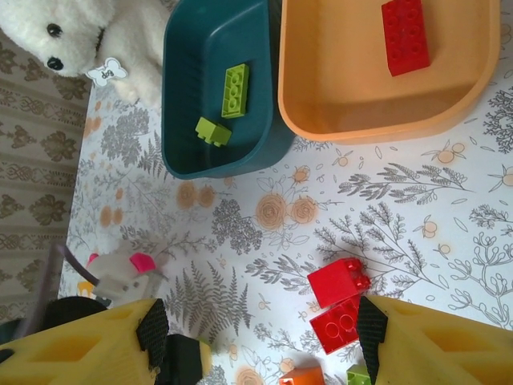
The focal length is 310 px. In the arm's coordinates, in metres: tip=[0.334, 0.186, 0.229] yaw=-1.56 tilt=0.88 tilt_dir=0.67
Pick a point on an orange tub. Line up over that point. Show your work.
Orange tub: at (339, 94)
Where the gripper would land: (412, 275)
Gap right in the picture ≈ -0.047 m
Gap up in the picture ≈ 0.180 m
Picture right, in the arm's axes = (cos(yaw), sin(yaw)) = (cos(-1.56), sin(-1.56)) = (0.011, -1.000)
Picture up, in the arm's axes = (-sin(yaw), cos(yaw)) = (1.000, 0.011)
Move = gap right · picture right + gap up · picture up = -0.047 · (0.011, -1.000) + 0.180 · (1.000, 0.011) = (0.179, 0.049) m
Target = tip + move = (0.334, 0.186) + (0.179, 0.049) = (0.513, 0.235) m
Distance to move = √(0.179² + 0.049²) = 0.186 m
Already lined up (within 0.02 m)? 0.186 ≥ 0.02, so no
